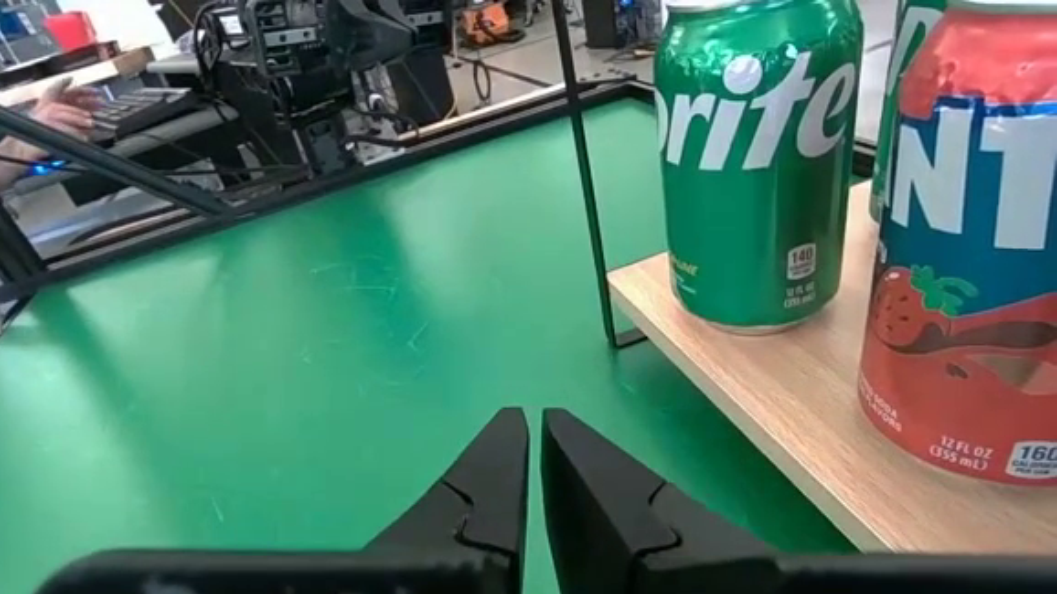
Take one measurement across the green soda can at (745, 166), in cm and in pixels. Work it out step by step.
Physical size ~ 6.2 cm
Opposite edges: (662, 166), (849, 166)
Size in pixels = 849 - 662 = 187 px
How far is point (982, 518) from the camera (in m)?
0.156
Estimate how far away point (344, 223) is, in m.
0.588
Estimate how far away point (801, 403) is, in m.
0.205
